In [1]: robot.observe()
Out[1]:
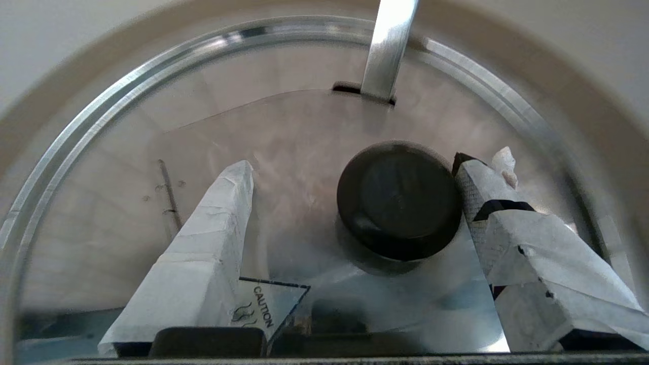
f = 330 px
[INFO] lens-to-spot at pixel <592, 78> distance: 161 millimetres
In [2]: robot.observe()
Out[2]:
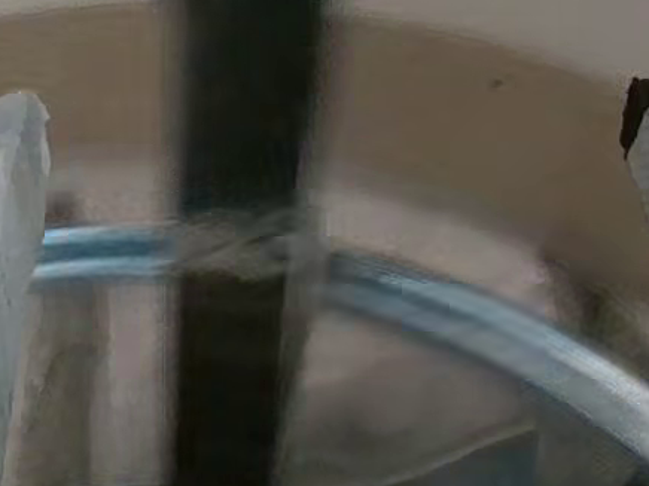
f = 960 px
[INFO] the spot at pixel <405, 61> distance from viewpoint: 149 millimetres
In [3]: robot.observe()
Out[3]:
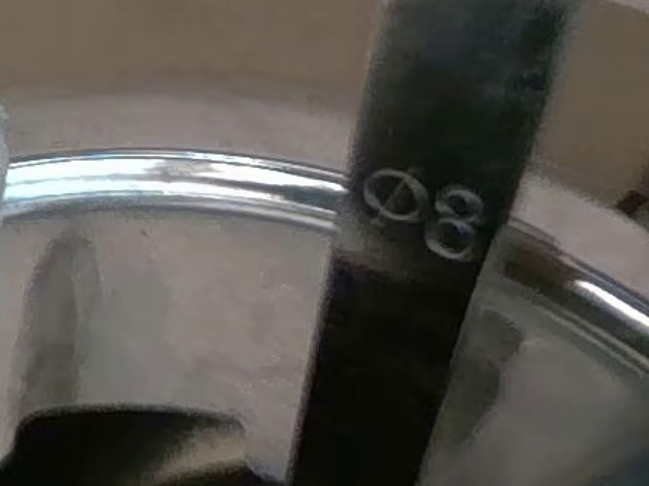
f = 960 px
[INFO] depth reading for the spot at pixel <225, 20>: 143 millimetres
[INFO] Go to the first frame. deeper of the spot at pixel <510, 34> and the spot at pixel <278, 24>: the spot at pixel <510, 34>
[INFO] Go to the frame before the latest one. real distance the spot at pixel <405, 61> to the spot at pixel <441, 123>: 12 millimetres
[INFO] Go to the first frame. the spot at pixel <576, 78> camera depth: 163 millimetres
